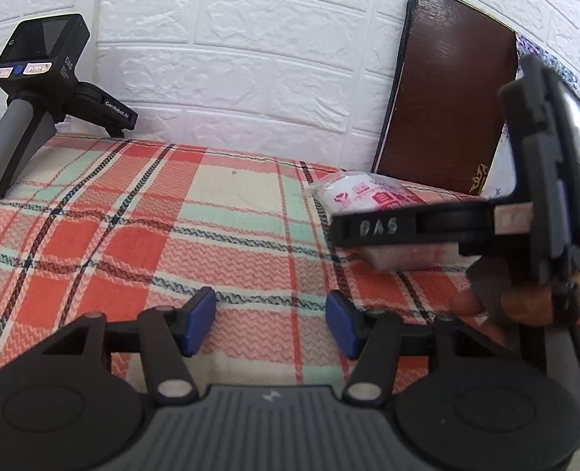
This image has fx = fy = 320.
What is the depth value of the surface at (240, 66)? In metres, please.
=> Approximately 0.325 m.
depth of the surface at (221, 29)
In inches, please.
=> Approximately 11.8 in.
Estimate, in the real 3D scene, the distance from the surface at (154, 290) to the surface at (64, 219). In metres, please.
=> Approximately 0.095 m.
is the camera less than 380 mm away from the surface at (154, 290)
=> Yep.
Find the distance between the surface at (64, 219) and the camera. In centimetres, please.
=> Approximately 17.9 cm.
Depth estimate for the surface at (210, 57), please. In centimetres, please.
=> Approximately 31.6 cm.
